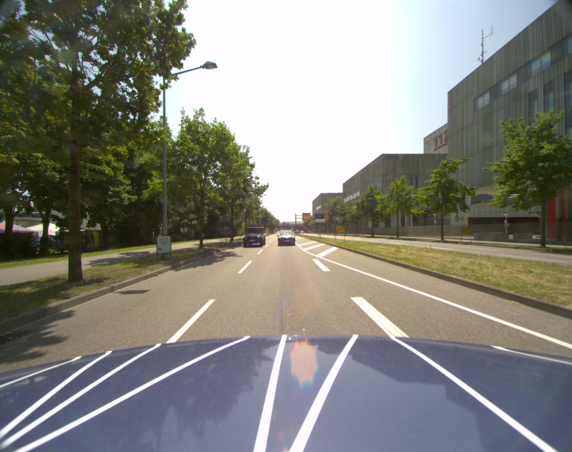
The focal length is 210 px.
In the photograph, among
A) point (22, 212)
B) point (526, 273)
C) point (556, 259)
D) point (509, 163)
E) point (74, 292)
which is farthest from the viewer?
point (509, 163)

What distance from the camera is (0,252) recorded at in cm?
1732

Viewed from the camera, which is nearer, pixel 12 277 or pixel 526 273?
pixel 526 273

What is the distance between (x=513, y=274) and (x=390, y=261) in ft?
11.7

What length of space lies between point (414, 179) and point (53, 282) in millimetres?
65639

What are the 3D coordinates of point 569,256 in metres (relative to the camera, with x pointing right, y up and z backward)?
(17.40, -1.85, -12.94)

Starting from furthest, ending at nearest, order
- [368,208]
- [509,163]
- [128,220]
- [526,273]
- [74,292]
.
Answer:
[368,208], [128,220], [509,163], [526,273], [74,292]

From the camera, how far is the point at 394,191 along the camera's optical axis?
35226mm

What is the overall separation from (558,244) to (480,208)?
44.1 m

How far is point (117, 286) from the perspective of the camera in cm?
603

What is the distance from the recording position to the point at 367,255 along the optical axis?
11221mm

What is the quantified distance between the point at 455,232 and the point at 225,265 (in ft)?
121

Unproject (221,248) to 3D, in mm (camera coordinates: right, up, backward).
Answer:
(-5315, -1879, -17187)

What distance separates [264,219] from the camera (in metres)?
66.0

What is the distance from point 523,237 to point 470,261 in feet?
77.5

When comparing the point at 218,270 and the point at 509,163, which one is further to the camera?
the point at 509,163

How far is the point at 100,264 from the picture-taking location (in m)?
9.98

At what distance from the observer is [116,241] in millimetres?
24948

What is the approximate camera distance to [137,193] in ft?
73.0

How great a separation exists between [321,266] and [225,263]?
15.7 feet

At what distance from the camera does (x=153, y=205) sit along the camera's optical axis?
75.6 feet

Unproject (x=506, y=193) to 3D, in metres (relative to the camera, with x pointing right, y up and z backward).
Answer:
(19.17, 2.78, -18.41)

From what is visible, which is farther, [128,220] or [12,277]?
[128,220]
